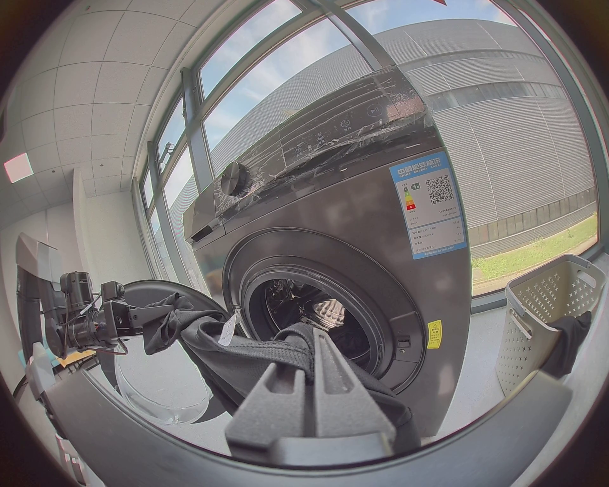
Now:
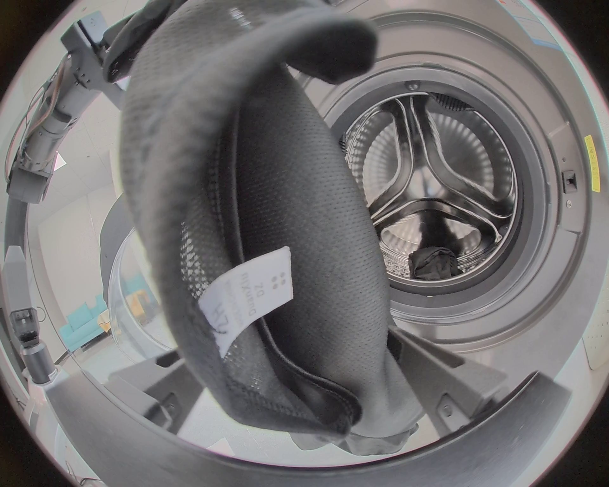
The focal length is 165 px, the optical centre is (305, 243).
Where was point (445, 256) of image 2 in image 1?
[350, 336]
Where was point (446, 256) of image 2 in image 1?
[351, 336]
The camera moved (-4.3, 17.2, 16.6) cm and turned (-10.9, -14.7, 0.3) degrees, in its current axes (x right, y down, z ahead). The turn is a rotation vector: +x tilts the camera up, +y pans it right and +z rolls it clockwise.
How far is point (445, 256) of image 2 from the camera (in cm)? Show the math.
In image 1: (350, 336)
Lens distortion: too large to triangulate
Depth ≈ 29.2 cm
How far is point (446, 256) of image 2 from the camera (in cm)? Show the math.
In image 1: (351, 336)
Lens distortion: too large to triangulate
Depth ≈ 29.1 cm
